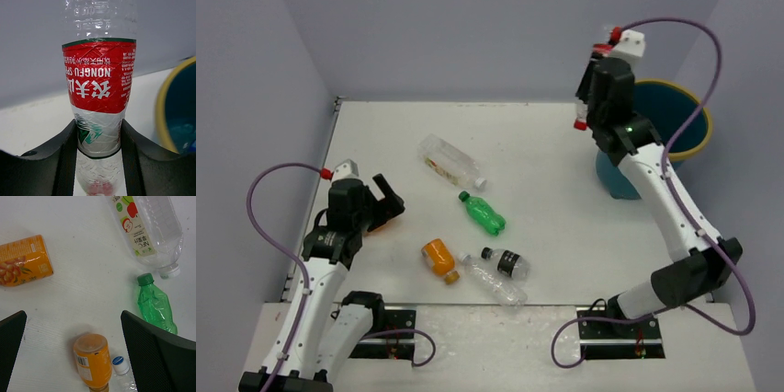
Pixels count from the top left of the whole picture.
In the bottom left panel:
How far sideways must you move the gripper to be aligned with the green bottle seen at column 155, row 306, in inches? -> It comes to 6.4 in right.
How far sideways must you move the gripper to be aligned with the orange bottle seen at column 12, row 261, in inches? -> It comes to 3.2 in left.
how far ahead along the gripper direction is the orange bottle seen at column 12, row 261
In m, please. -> Looks like 0.092 m.
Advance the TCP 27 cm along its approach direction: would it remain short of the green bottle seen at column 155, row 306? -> no
